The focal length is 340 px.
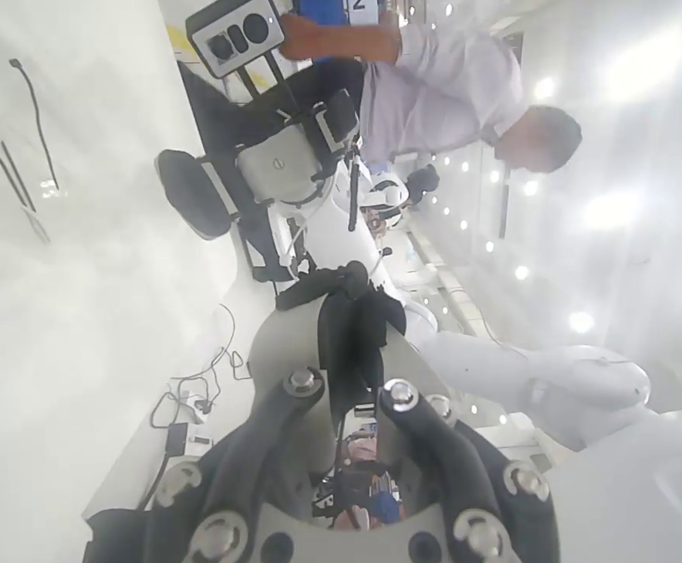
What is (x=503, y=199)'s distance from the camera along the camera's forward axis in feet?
19.23

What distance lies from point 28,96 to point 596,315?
5.71m

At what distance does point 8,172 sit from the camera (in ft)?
0.91

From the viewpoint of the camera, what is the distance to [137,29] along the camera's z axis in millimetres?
470

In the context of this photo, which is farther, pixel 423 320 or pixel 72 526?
pixel 423 320

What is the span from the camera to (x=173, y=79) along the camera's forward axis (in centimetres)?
54.4

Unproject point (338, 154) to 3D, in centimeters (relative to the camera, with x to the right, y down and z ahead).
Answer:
(-0.1, -9.3, 26.2)

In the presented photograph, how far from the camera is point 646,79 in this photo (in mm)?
3853

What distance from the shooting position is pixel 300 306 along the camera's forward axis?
129mm

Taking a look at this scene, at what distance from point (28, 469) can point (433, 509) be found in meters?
0.32

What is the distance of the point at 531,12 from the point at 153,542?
6.93 metres

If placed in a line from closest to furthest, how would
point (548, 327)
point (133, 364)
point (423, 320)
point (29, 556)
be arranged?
point (29, 556)
point (133, 364)
point (423, 320)
point (548, 327)

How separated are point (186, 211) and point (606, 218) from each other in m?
5.46

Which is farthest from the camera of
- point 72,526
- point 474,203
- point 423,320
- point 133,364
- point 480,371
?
point 474,203

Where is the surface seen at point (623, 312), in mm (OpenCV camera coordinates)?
(3690, 413, 4243)

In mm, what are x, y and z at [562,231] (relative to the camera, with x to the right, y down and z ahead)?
(3209, -705, 4847)

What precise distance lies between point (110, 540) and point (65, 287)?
2.165 feet

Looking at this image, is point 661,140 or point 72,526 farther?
point 661,140

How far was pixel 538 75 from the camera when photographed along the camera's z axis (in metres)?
5.03

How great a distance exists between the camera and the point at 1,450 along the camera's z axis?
23.7 cm

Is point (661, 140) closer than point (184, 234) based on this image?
No

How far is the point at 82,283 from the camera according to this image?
325 millimetres

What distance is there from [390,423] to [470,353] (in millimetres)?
461
